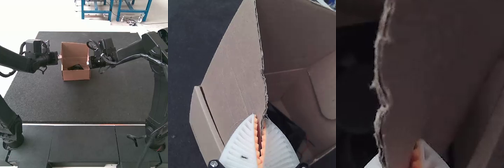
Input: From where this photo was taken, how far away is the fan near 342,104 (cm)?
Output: In this image, the depth of the fan near 342,104 is roughly 24.0 centimeters.
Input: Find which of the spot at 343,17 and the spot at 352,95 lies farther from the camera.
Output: Of the spot at 343,17 and the spot at 352,95, the one sitting further away is the spot at 343,17.
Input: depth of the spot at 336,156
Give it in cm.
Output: From the look of it, the spot at 336,156 is 22.6 centimeters from the camera.
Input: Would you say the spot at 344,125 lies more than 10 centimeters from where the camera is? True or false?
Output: True
